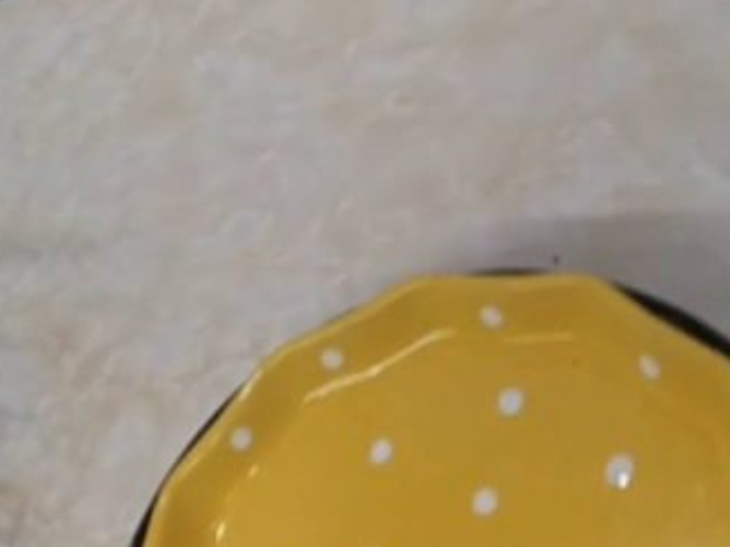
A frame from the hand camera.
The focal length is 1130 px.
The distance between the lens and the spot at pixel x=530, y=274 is 298mm.
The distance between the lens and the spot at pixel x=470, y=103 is 397mm.
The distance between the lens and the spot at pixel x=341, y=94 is 434mm.
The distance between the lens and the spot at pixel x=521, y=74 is 391mm.
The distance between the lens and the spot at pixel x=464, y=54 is 411mm.
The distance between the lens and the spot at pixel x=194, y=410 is 395mm.
